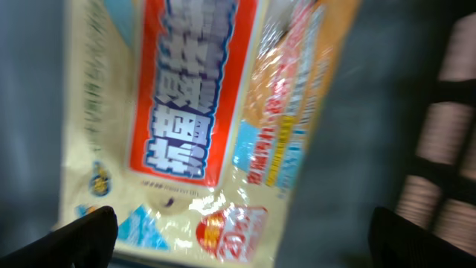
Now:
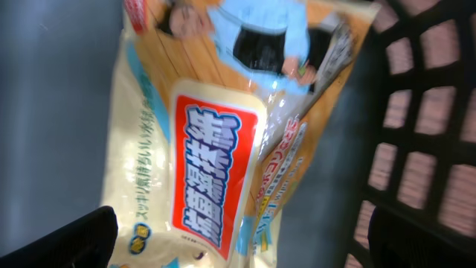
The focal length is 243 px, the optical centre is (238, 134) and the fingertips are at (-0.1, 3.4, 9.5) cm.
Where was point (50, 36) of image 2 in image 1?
out of view
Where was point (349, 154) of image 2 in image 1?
[412, 45]
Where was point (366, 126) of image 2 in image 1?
[434, 1]
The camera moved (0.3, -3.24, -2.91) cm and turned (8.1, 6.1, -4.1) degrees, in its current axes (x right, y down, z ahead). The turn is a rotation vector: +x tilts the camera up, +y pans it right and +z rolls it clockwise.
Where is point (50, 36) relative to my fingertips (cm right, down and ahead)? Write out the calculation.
Match in image 1: out of view, so can't triangulate
Depth by eye ≈ 14.1 cm
Right of the camera ≈ -11.1 cm
Down from the camera ≈ -5.8 cm
Offset = (right, down, depth) − fingertips = (-11.1, -5.8, 14.1) − (-0.1, 3.4, 9.5) = (-11.0, -9.2, 4.6) cm
Between the fingers? no
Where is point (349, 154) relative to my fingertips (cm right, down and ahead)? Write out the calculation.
Match in image 1: (412, 45)
Lens distortion: small
Without the rotation = (412, 45) rotated by (-8.1, -6.1, 4.1) degrees = (374, 97)
Parallax in y = 97 − 154 = -57 px
Pixels from centre = 97 − 134 = -37 px
Depth = (focal length × move down − pixels from centre × move ahead) / parallax = (243 × (-3.24) − (-37) × (-2.91)) / (-57) = (-787.32 − 107.67) / (-57) = -894.99 / (-57) = 15.7 cm
Right of the camera = (x − centre x) × depth / focal length = (349 − 238) × 15.7 / 243 = 7.2 cm
Down from the camera = (y − centre y) × depth / focal length = (154 − 134) × 15.7 / 243 = 1.3 cm
Offset = (right, down, depth) − fingertips = (7.2, 1.3, 15.7) − (-0.1, 3.4, 9.5) = (7.3, -2.1, 6.2) cm
Between the fingers? no
